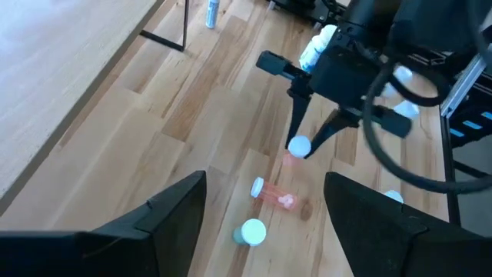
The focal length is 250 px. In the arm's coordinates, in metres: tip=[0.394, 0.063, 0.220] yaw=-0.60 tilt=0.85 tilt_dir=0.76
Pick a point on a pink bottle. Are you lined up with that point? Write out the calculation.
Pink bottle: at (265, 191)
Spot straight below the gripper: (212, 239)
Offset right in the image ~ 0.070 m
Offset up in the image ~ 0.065 m
Image right, in the arm's axes = (cos(yaw), sin(yaw)) = (cos(-0.60), sin(-0.60)) = (0.825, -0.565)
Image up, in the arm's axes = (-sin(yaw), cos(yaw)) = (0.565, 0.825)
Move = offset right * image right + offset up * image up = 0.070 * (0.825, -0.565) + 0.065 * (0.565, 0.825) = (0.094, 0.014) m
Target = tip + move = (0.394, 0.063) + (0.094, 0.014) = (0.488, 0.077) m
Length of the move = sqrt(0.094**2 + 0.014**2) = 0.095 m
Lined up (within 0.02 m)? 0.095 >= 0.02, so no
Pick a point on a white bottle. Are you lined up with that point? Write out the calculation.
White bottle: at (320, 41)
Spot straight below the gripper: (212, 239)
Offset right in the image ~ 0.149 m
Offset up in the image ~ 0.304 m
Image right, in the arm's axes = (cos(yaw), sin(yaw)) = (cos(-0.60), sin(-0.60)) = (0.825, -0.565)
Image up, in the arm's axes = (-sin(yaw), cos(yaw)) = (0.565, 0.825)
Move = offset right * image right + offset up * image up = 0.149 * (0.825, -0.565) + 0.304 * (0.565, 0.825) = (0.295, 0.167) m
Target = tip + move = (0.394, 0.063) + (0.295, 0.167) = (0.689, 0.230) m
Length of the move = sqrt(0.295**2 + 0.167**2) = 0.339 m
Lined up (within 0.02 m)? 0.339 >= 0.02, so no
